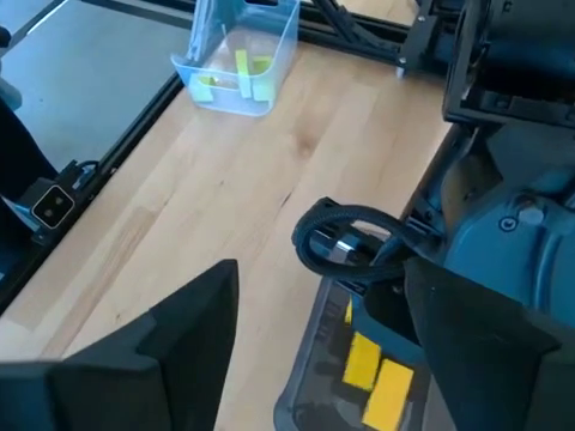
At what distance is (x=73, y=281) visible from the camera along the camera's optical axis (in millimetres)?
456

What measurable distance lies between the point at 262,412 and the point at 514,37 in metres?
0.361

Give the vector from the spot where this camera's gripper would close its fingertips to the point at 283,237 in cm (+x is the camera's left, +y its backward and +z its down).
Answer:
(1.7, -35.8, 0.8)

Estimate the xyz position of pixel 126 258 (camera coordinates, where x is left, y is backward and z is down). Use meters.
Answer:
(0.193, -0.466, 0.051)

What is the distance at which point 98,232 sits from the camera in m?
0.486

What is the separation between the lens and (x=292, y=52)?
59.9 cm

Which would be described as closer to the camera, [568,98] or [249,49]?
[568,98]

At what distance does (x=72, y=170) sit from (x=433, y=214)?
17.56 inches

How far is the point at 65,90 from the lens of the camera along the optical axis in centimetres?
175.9

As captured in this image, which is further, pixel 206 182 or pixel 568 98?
pixel 206 182

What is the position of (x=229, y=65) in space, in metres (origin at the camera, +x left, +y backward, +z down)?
(0.091, -0.610, -0.237)

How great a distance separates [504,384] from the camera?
68 mm

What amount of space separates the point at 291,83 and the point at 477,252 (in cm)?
48.8

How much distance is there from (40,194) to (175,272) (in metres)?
0.182

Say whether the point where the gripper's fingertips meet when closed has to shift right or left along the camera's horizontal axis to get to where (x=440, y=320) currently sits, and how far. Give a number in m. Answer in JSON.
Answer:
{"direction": "right", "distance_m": 0.024}

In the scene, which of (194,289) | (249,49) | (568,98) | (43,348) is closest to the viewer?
(194,289)

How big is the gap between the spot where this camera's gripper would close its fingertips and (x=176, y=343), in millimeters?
56

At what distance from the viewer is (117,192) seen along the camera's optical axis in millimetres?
514

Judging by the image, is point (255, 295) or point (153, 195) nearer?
point (255, 295)

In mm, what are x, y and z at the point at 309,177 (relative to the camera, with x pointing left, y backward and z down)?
(-29, -505, -49)

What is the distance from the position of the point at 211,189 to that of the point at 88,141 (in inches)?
52.20

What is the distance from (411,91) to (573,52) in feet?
1.346

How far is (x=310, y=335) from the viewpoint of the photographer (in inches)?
16.05

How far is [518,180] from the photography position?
0.147 meters

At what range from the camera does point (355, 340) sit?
39.3 cm

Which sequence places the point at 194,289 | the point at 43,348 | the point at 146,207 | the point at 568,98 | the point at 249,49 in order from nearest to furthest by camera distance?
1. the point at 194,289
2. the point at 568,98
3. the point at 43,348
4. the point at 146,207
5. the point at 249,49

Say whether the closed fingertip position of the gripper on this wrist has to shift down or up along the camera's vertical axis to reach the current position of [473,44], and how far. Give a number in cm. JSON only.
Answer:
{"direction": "up", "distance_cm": 10.1}
